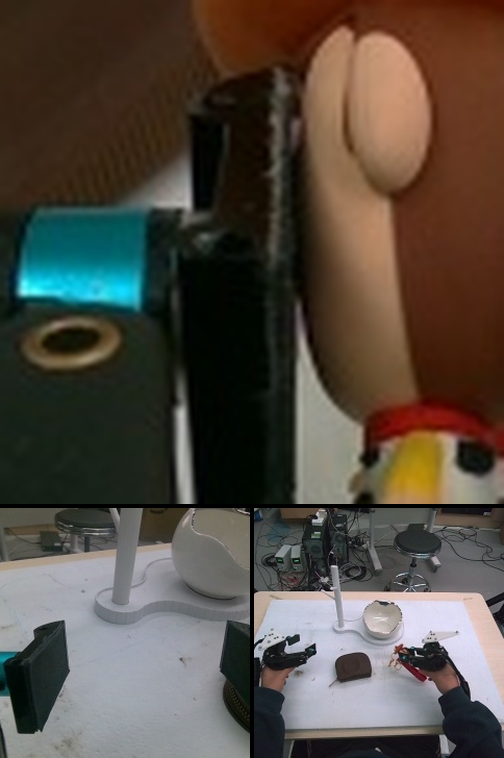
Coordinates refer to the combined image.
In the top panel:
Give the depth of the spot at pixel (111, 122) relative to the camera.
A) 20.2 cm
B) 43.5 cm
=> A
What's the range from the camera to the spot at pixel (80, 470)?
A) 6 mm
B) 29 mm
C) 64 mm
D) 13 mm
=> C
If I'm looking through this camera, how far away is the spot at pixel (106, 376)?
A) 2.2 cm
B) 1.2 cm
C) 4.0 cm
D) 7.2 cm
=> D
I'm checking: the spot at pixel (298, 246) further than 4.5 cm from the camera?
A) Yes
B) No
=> A
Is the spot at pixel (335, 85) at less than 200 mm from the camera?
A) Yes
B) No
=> A
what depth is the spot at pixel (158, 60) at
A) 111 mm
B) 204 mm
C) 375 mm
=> B
